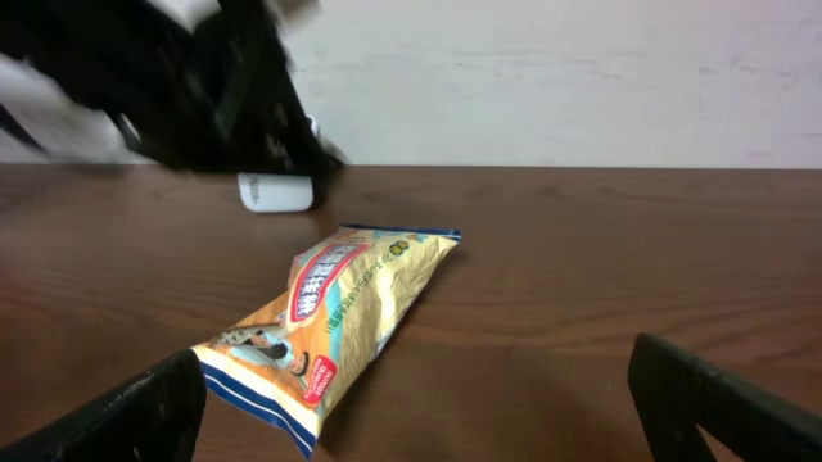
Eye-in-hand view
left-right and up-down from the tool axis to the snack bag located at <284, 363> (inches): 2.7 left; 3.7 down
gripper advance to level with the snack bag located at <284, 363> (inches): 4.2
